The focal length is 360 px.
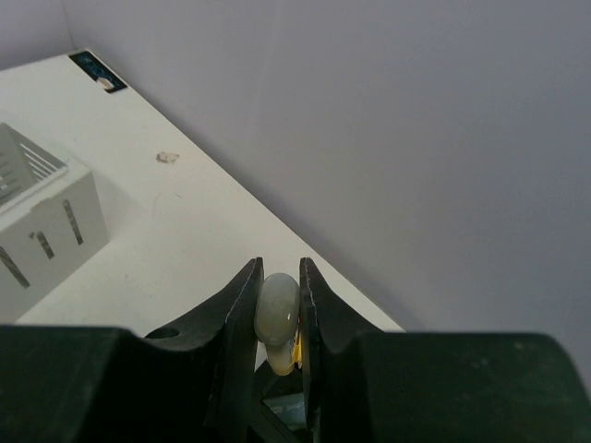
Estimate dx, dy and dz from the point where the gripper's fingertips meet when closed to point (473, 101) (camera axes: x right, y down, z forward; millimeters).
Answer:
(148, -117, 137)

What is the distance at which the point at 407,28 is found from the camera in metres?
0.287

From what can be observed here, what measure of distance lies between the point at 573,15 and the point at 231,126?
0.378 m

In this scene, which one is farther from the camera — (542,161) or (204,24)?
(204,24)

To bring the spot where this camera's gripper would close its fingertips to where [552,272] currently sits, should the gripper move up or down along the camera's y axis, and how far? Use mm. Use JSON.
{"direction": "down", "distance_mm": 25}

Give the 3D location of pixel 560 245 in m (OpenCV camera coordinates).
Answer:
(0.226, 0.016, 0.306)

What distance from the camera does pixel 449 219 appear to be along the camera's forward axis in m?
0.360

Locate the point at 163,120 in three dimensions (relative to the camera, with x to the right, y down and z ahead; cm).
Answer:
(-20.5, -16.6, 56.0)

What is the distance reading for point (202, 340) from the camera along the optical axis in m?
0.067

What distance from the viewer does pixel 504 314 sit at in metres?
0.381

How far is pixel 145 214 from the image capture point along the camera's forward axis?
18.11 inches

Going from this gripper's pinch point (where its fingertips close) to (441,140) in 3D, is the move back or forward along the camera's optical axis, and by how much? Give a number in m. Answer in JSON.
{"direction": "forward", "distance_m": 0.171}

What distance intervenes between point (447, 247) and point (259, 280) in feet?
1.010

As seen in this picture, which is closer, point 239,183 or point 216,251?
point 216,251

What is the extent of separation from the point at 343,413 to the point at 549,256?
350 mm

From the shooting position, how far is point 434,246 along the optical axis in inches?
15.37

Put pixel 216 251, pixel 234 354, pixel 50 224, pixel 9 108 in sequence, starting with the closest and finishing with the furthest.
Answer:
1. pixel 234 354
2. pixel 50 224
3. pixel 216 251
4. pixel 9 108

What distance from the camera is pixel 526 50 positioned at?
0.247 m

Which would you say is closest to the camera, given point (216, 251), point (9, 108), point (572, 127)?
point (572, 127)

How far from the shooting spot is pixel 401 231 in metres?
0.409

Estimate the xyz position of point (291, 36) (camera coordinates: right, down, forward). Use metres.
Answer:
(-0.004, -0.190, 0.359)

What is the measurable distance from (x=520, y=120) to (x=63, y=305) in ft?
1.501

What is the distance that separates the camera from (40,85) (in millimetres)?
532

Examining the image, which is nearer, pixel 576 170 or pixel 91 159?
pixel 576 170

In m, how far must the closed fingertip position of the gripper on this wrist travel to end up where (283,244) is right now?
0.342

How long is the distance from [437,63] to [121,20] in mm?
457

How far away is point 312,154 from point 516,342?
1.340ft
